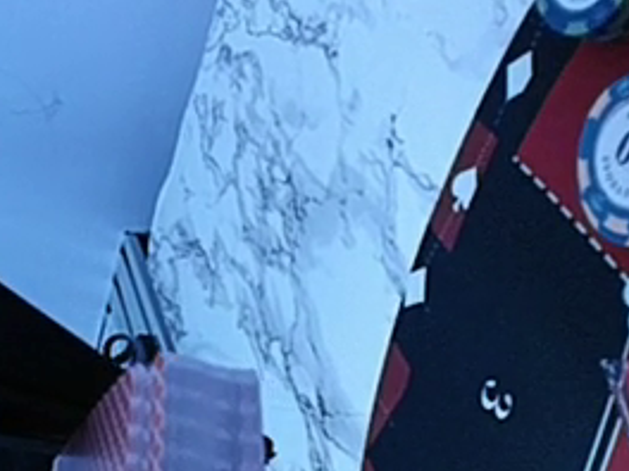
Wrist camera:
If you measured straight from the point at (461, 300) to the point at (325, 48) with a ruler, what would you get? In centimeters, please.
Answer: 16.4
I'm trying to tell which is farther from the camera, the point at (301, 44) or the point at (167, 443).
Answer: point at (301, 44)
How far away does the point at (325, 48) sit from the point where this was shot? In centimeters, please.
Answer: 38.3
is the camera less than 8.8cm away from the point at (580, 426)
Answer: no
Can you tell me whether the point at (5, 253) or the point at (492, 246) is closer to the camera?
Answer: point at (492, 246)
